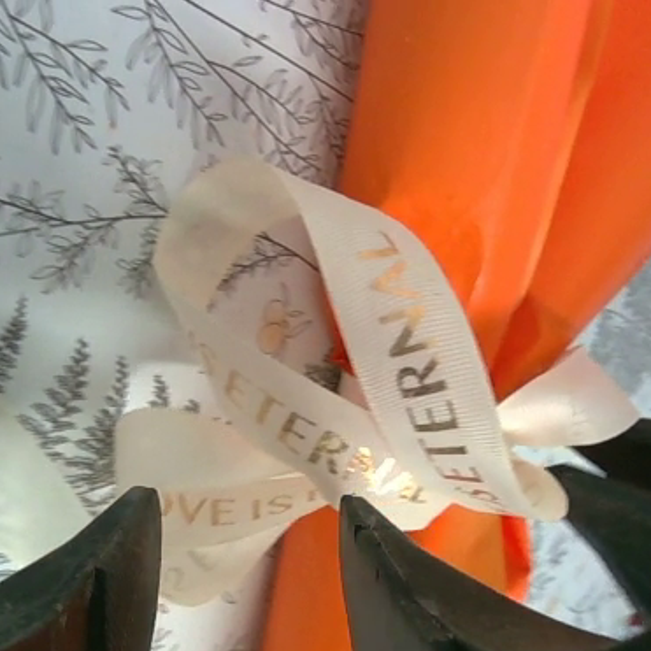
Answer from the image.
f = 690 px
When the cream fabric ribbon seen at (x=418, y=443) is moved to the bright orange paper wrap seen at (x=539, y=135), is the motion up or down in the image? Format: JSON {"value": "up"}
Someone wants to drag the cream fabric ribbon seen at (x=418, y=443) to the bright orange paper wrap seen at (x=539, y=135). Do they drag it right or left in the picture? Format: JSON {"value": "right"}
